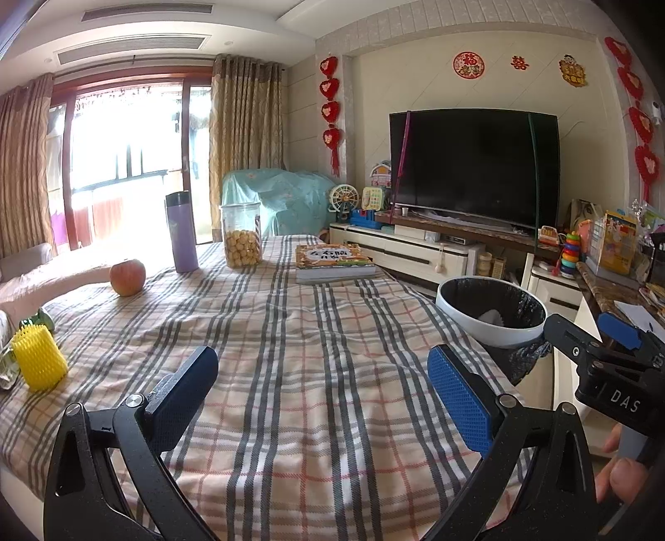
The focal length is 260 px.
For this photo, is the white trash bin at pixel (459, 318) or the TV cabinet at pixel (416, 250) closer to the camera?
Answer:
The white trash bin is the nearer one.
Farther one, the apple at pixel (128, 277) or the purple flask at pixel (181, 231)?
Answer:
The purple flask, by depth.
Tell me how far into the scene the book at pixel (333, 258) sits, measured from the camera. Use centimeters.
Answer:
55 cm.
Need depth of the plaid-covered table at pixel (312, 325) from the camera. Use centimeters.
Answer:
Depth: 35 cm.
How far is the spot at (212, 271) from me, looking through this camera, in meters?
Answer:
Looks like 0.57 m.
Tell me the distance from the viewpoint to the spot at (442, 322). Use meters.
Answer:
About 0.31 m.
